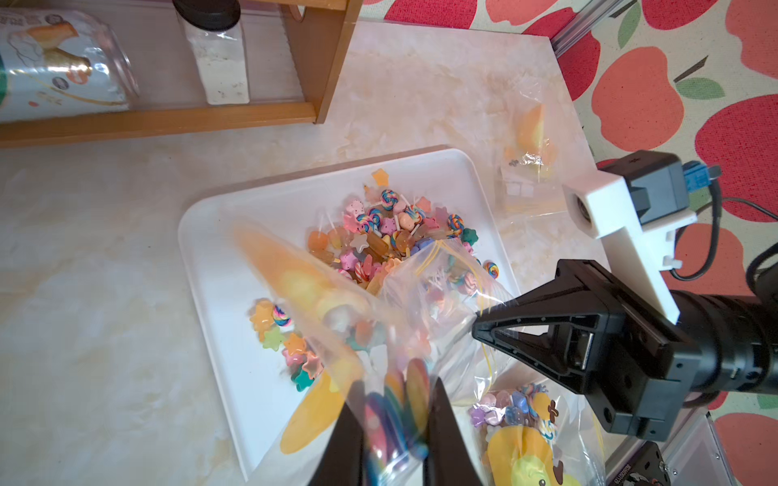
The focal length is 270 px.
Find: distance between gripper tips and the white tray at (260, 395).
22.0cm.
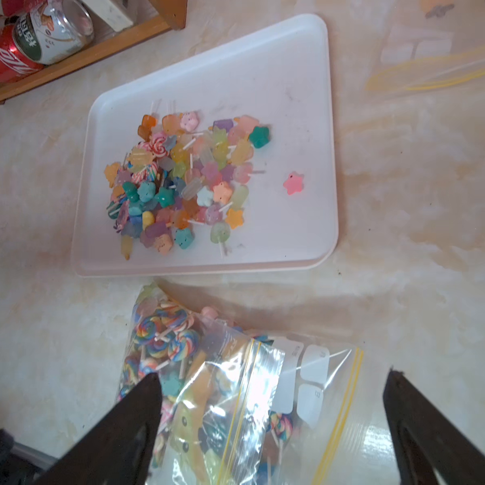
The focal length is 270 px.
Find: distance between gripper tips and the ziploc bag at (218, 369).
15.8cm.
